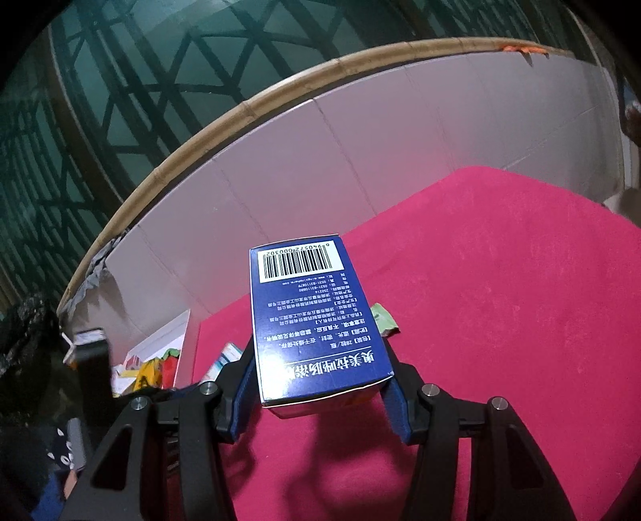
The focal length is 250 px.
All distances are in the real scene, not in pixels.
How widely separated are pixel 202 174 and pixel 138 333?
0.41m

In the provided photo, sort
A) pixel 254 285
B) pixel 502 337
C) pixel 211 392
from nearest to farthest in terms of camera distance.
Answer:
1. pixel 211 392
2. pixel 254 285
3. pixel 502 337

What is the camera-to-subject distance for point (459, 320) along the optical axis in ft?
0.66

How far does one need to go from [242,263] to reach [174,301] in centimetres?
17.9

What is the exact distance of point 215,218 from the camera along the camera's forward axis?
1.293 feet

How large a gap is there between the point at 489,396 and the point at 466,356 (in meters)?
0.04

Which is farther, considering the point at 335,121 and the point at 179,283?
the point at 179,283

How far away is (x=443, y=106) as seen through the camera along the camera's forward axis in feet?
1.15

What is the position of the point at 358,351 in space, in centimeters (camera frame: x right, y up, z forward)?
(1.5, -2.8, 8.6)

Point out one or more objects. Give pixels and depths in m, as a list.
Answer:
- dark blue rectangular cardboard box (313, 317): 0.095 m

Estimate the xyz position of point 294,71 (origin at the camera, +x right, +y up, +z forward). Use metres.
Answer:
(-0.055, 0.513, 0.461)

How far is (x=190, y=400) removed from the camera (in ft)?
0.21

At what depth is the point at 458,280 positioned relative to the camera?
23.4 cm

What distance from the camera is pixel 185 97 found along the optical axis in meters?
0.44

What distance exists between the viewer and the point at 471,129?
0.38 m

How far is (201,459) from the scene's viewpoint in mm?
42

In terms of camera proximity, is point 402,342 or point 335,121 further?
point 335,121

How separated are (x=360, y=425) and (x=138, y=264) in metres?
0.48
